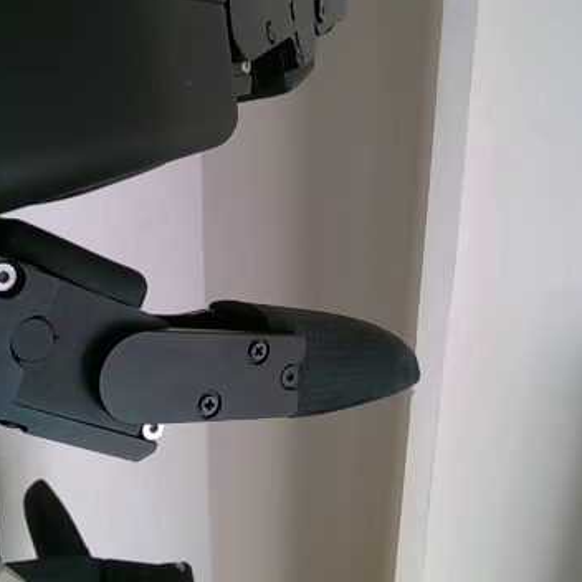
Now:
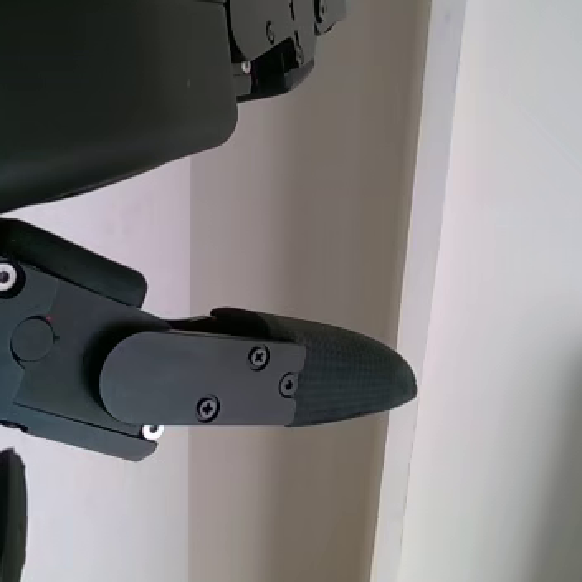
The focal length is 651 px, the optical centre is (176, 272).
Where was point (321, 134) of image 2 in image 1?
[333, 138]
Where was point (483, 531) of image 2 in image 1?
[507, 532]
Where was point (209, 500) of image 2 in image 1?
[228, 507]
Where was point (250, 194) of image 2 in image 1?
[262, 200]
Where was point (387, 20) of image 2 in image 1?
[398, 20]
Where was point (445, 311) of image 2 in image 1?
[464, 312]
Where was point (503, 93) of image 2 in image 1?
[519, 89]
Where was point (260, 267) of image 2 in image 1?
[274, 273]
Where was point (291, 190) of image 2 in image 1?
[304, 195]
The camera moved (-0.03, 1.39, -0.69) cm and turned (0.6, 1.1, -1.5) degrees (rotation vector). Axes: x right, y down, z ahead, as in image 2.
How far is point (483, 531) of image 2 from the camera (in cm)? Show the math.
Same point in image 1: (507, 532)
Lens distortion: small
With the camera's turn undone = (507, 532) rotated by (-0.6, -1.1, 1.5) degrees = (486, 546)
Disparity in y = 546 - 531 = 15 px
Pixels from centre = 546 - 272 = 274 px
Depth = (focal length · move down - pixels from centre · move ahead) / disparity = (651 · 1.39 - 274 · (-0.69)) / 15 = (904.89 - (-189.06)) / 15 = 1093.95 / 15 = 72.9 cm
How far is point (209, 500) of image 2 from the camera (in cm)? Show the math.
Same point in image 1: (228, 507)
Lens distortion: small
With the camera's turn undone = (228, 507) rotated by (-0.6, -1.1, 1.5) degrees = (209, 516)
Disparity in y = 516 - 500 = 16 px
Pixels from centre = 516 - 272 = 244 px
Depth = (focal length · move down - pixels from centre · move ahead) / disparity = (651 · 1.39 - 244 · (-0.69)) / 16 = (904.89 - (-168.36)) / 16 = 1073.25 / 16 = 67.1 cm
